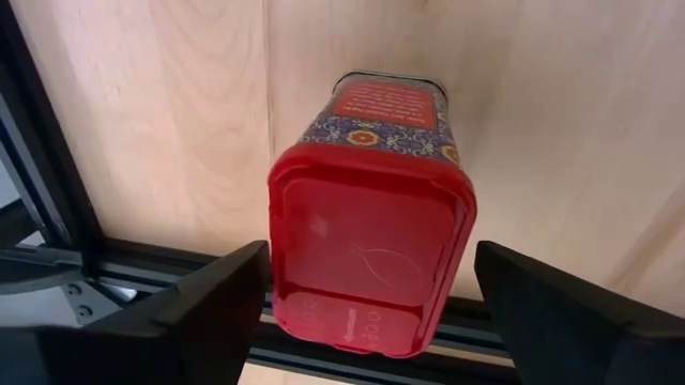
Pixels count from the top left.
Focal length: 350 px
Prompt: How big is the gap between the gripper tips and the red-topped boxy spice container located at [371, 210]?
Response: around 3.8 cm

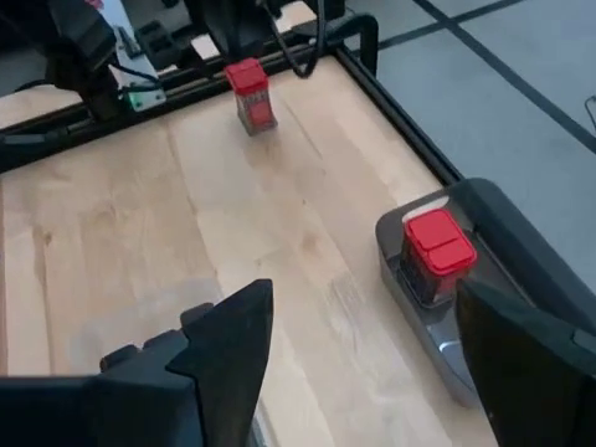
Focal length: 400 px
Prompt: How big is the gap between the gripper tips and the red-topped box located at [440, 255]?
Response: around 27.3 cm

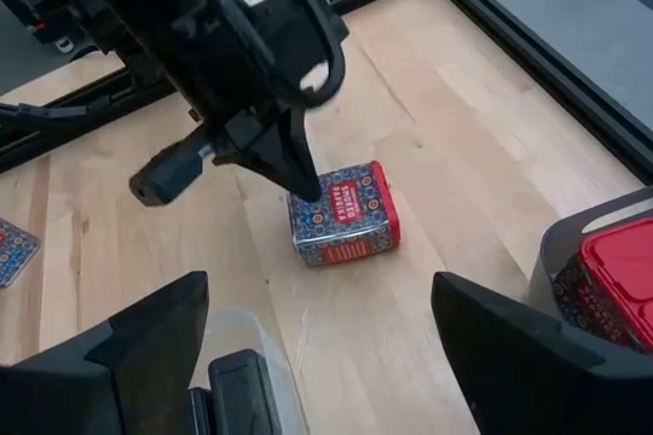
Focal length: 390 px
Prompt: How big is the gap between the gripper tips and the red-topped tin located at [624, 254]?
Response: around 18.4 cm

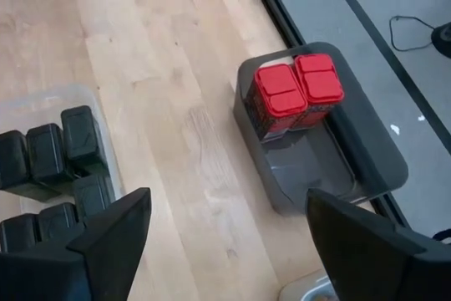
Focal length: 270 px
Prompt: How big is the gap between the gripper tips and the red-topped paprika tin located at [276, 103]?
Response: around 21.4 cm

